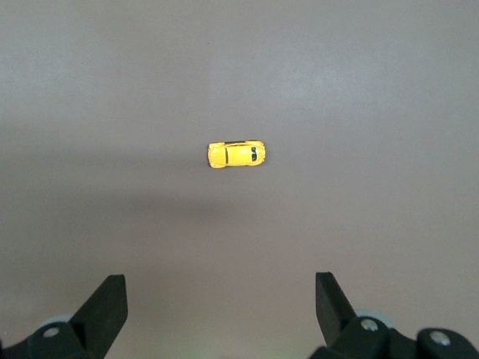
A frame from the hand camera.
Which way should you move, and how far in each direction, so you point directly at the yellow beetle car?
0.6 in to the right, 1.0 in up
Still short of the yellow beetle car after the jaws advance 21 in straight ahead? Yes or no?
no
